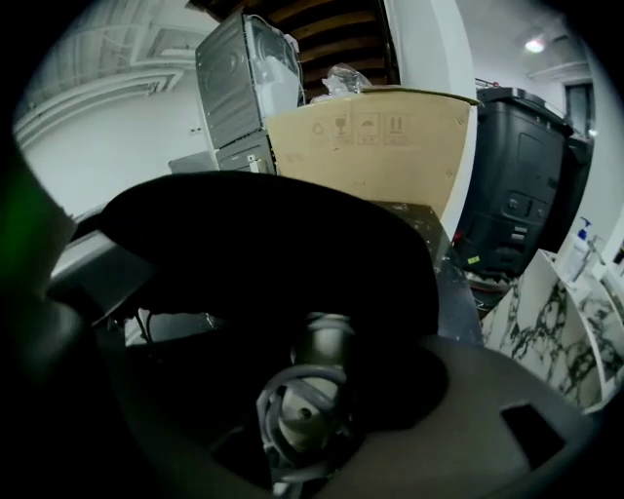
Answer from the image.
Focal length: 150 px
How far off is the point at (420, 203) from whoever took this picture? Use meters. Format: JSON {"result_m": 0.335}
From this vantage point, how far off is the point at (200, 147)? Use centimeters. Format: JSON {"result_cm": 165.4}
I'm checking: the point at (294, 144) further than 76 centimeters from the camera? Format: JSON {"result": false}
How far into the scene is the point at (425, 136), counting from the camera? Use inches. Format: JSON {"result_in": 8.9}
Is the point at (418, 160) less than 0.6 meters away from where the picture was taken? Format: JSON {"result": true}
